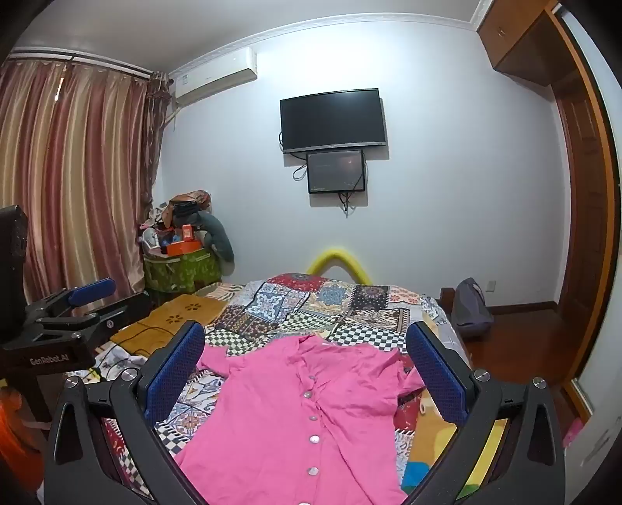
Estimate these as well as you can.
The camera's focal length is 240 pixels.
Q1. Compute the depth of the point at x=310, y=296 in camera coordinates.
[a] 96.6 cm [b] 158.4 cm [c] 259.8 cm [d] 426.2 cm
A1. [a] 96.6 cm

Q2. Quick one: the point at x=374, y=378 or the point at x=294, y=457, which is farther out from the camera?
[a] the point at x=374, y=378 [b] the point at x=294, y=457
A2. [a] the point at x=374, y=378

Q3. From the camera's point of view, which is nearer: the point at x=346, y=425 or the point at x=335, y=451?
[a] the point at x=335, y=451 [b] the point at x=346, y=425
A3. [a] the point at x=335, y=451

